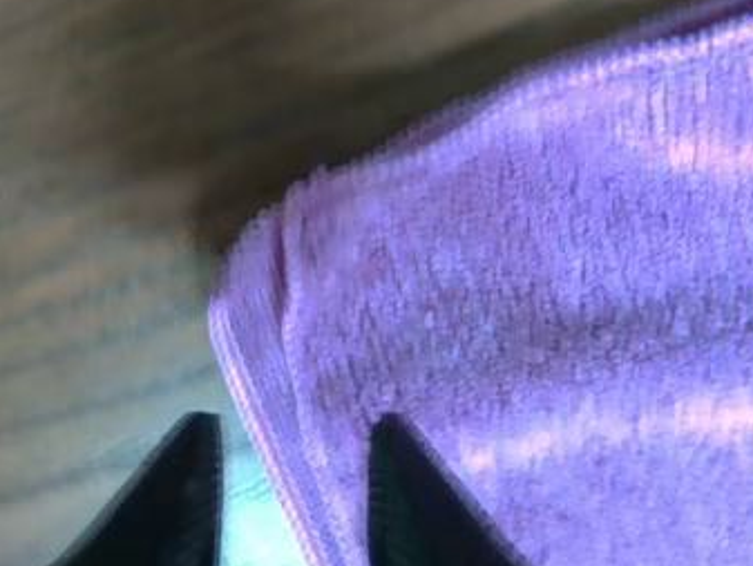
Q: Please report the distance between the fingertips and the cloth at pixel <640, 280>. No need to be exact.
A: Close to 0.10 meters.
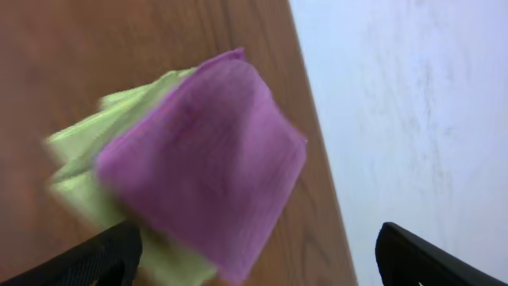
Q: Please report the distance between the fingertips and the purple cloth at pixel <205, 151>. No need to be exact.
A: Close to 0.11 meters.
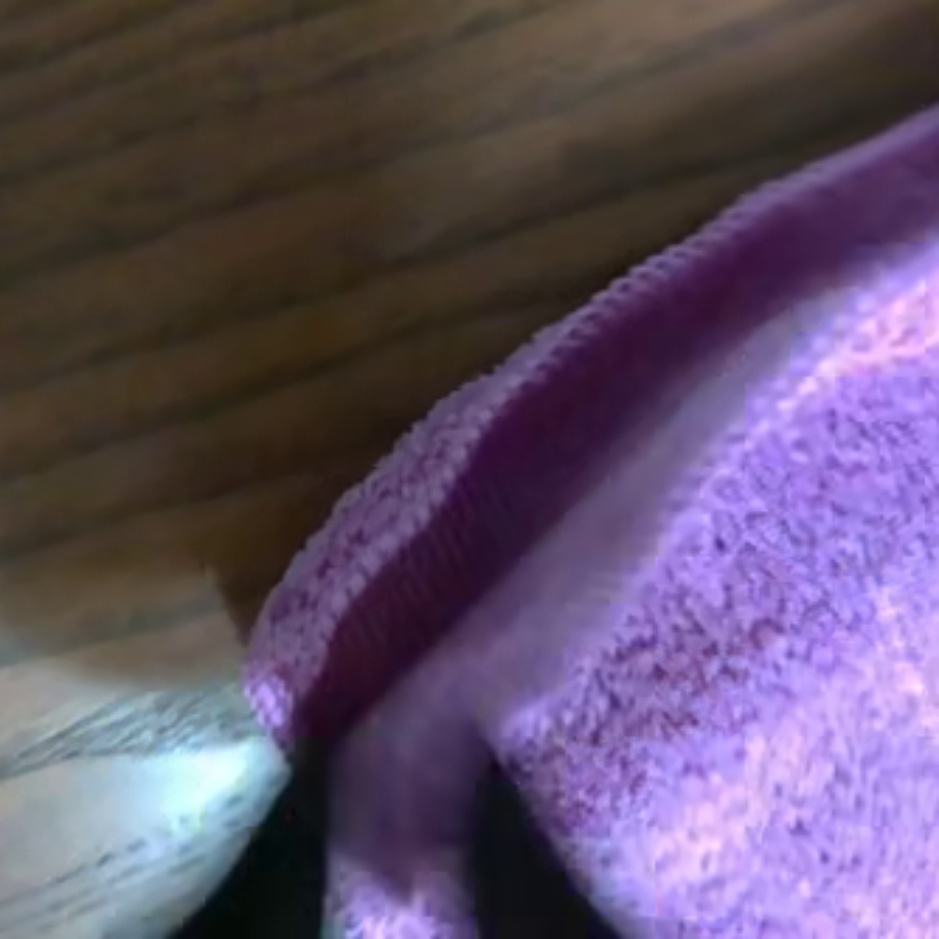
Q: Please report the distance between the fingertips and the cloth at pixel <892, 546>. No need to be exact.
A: Close to 0.07 meters.
